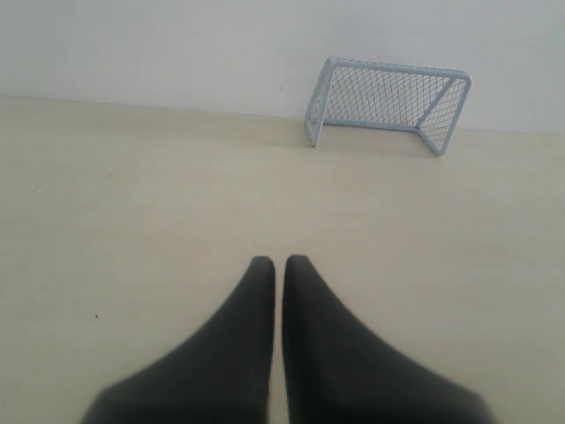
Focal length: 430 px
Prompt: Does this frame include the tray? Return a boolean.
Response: False

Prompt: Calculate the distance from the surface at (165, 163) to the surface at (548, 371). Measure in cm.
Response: 42.7 cm.

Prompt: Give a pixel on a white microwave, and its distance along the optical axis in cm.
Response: Not visible.

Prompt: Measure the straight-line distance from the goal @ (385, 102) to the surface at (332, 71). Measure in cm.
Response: 15.6 cm.

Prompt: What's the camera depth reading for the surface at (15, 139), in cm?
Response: 52.3 cm.

